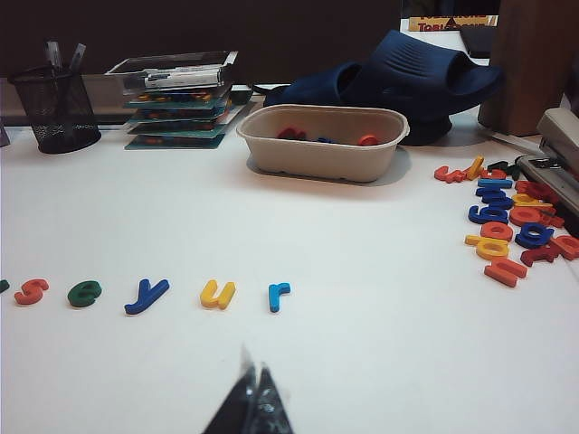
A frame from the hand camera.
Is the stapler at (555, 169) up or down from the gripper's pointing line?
down

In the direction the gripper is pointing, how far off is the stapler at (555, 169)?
322 mm

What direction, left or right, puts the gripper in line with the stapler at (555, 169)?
right

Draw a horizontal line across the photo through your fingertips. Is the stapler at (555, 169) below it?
no

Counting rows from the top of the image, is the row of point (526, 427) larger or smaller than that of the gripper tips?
larger

